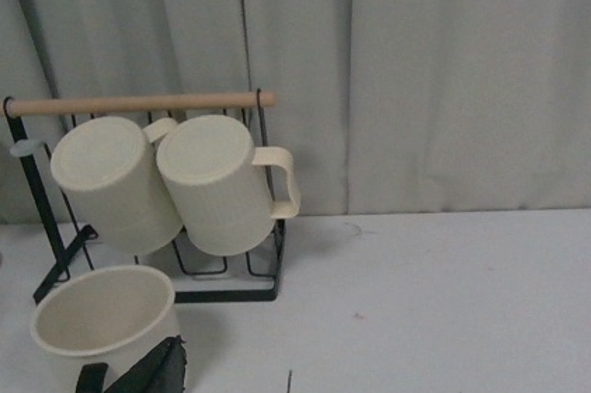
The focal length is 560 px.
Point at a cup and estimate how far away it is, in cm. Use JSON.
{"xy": [107, 312], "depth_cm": 42.4}
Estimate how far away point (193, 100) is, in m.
0.48
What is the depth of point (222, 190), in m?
0.42
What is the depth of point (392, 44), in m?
0.51
